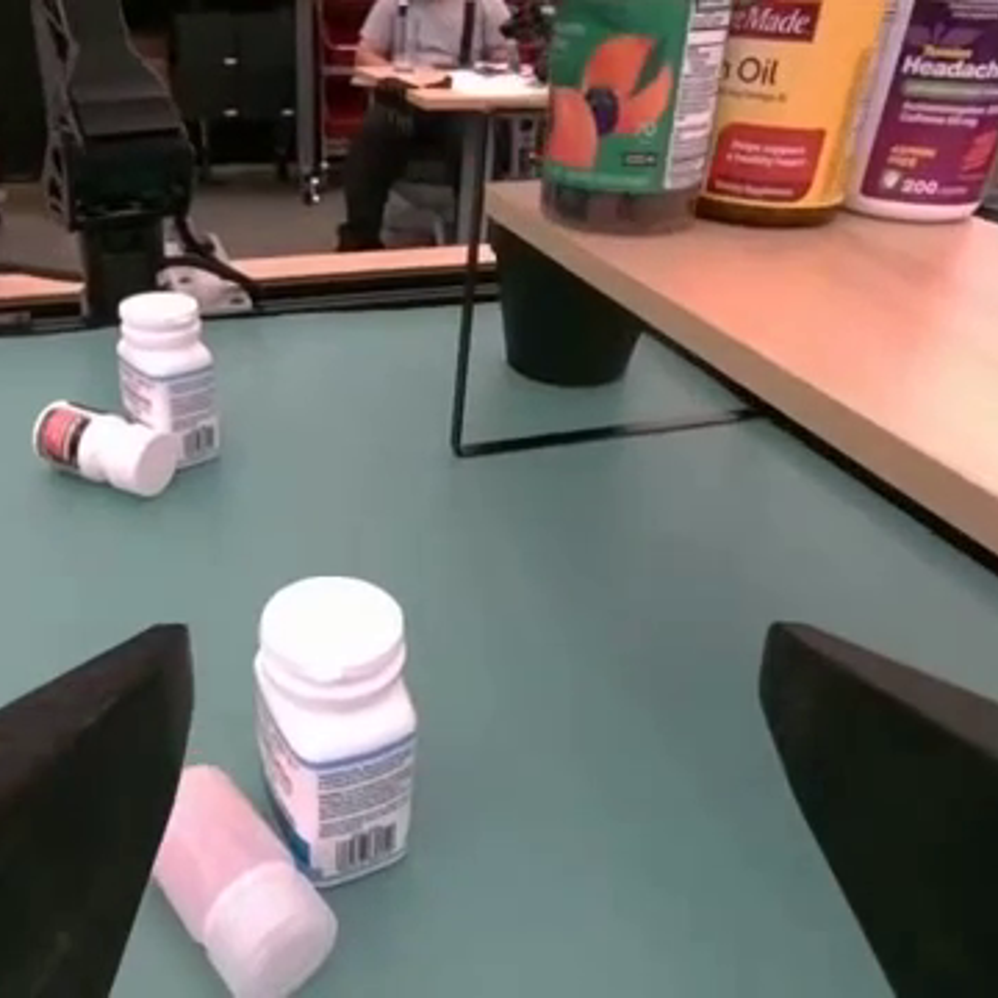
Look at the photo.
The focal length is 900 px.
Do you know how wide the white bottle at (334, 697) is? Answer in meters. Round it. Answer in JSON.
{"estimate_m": 0.04}
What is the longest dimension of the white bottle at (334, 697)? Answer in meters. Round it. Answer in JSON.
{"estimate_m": 0.09}
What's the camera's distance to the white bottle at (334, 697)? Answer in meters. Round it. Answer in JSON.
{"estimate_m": 0.23}
